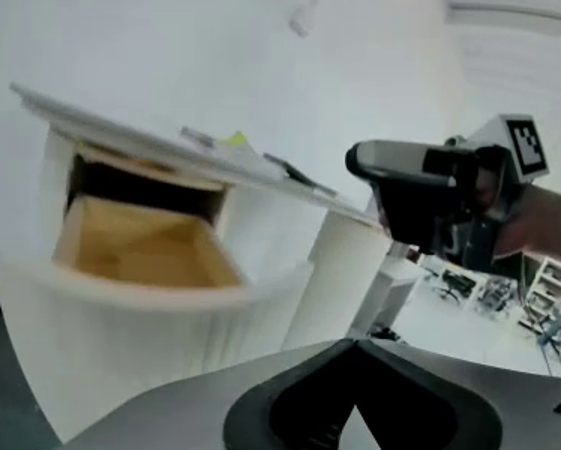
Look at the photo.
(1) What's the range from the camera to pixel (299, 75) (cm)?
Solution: approximately 83.4 centimeters
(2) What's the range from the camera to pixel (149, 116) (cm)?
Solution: approximately 65.3 centimeters
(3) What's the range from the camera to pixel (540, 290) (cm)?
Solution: approximately 286.9 centimeters
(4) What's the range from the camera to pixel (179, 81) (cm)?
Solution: approximately 65.0 centimeters
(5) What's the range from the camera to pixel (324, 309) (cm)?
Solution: approximately 83.4 centimeters
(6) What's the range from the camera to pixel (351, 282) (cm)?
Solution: approximately 79.7 centimeters
